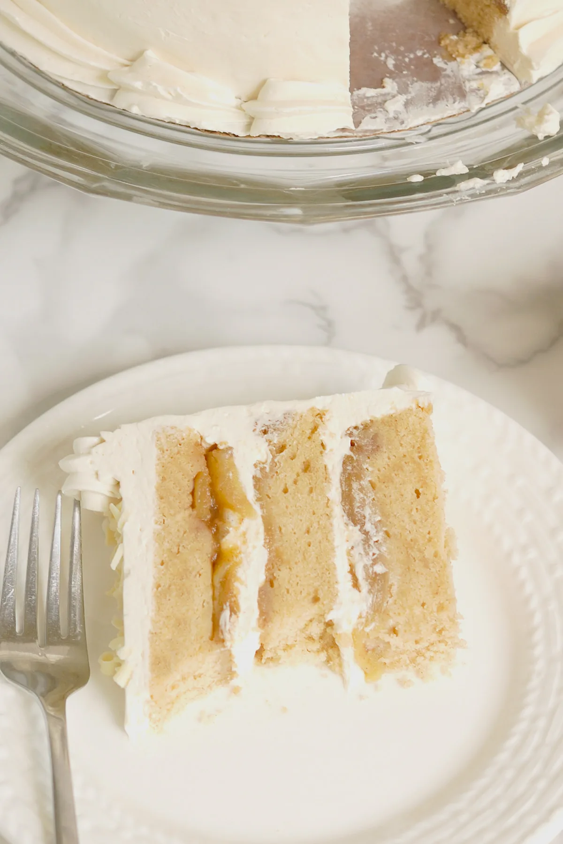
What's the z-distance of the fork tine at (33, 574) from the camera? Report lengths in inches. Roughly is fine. Along the camera's viewing axis, the fork tine at (33, 574) is 16 in out.
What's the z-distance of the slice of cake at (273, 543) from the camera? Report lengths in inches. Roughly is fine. Along the camera's viewing axis, the slice of cake at (273, 543) is 17 in out.
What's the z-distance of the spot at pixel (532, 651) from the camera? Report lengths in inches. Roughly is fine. Along the camera's viewing axis, the spot at pixel (532, 651) is 17 in out.
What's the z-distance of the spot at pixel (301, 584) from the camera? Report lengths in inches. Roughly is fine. Along the camera's viewing axis, the spot at pixel (301, 584) is 17 in out.
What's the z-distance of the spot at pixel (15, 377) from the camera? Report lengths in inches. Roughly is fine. Along the camera's viewing axis, the spot at pixel (15, 377) is 18 in out.
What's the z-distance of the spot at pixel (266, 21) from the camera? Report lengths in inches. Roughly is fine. Along the camera's viewing axis, the spot at pixel (266, 21) is 15 in out.
